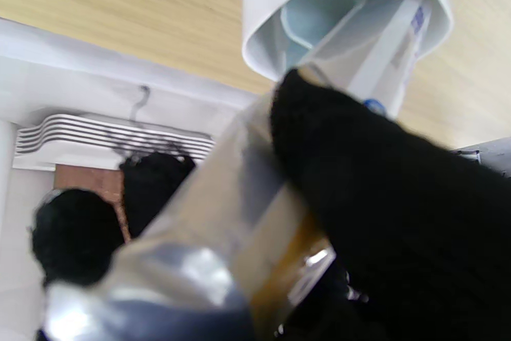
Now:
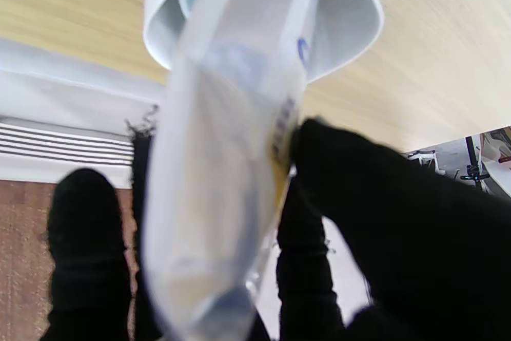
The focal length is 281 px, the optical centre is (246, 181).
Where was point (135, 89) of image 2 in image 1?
[193, 87]
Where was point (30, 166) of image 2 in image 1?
[106, 156]
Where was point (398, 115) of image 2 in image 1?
[445, 111]
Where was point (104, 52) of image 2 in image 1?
[171, 54]
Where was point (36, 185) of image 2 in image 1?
[111, 172]
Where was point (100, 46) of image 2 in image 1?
[168, 49]
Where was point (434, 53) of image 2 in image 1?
[489, 48]
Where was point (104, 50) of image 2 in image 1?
[171, 52]
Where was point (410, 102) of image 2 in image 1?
[459, 99]
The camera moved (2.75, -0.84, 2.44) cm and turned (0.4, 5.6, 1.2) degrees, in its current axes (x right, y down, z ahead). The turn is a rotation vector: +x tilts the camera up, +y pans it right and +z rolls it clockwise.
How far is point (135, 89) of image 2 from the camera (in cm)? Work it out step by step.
In image 1: (193, 87)
Lens distortion: small
Corrected for the turn = (193, 87) rotated by (-0.4, -5.6, -1.2) degrees = (162, 88)
Shift in x = 162 - 135 = 27 px
Pixels from centre = 162 - 246 = -84 px
Depth = (focal length * move right - pixels from centre * move ahead) / shift = (281 * 2.75 - (-84) * 2.44) / 27 = (772.75 - (-204.96)) / 27 = 977.71 / 27 = 36.2 cm
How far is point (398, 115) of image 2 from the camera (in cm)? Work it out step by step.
In image 1: (445, 111)
Lens distortion: small
Corrected for the turn = (445, 111) rotated by (-0.4, -5.6, -1.2) degrees = (405, 114)
Shift in x = 405 - 398 = 7 px, too small to triangulate
Depth ~ 51.2 cm
